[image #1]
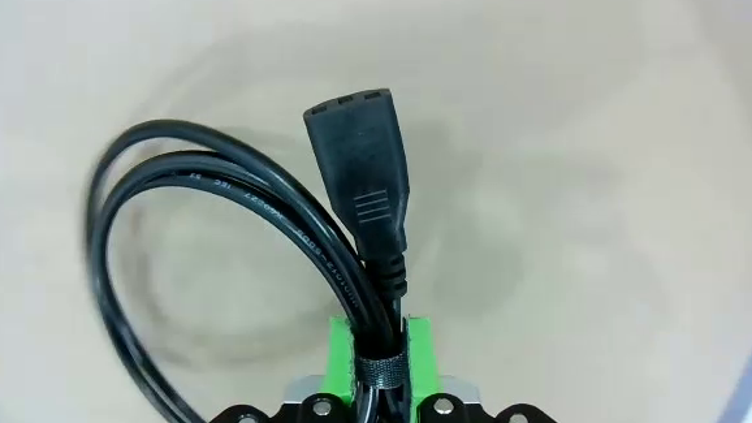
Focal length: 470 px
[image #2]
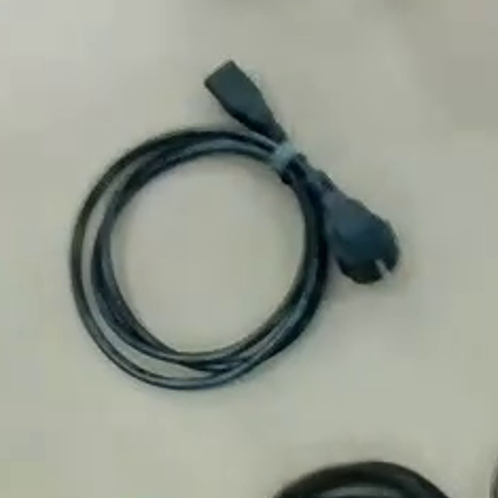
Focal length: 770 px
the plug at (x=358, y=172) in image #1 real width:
20 mm
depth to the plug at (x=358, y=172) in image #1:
118 mm
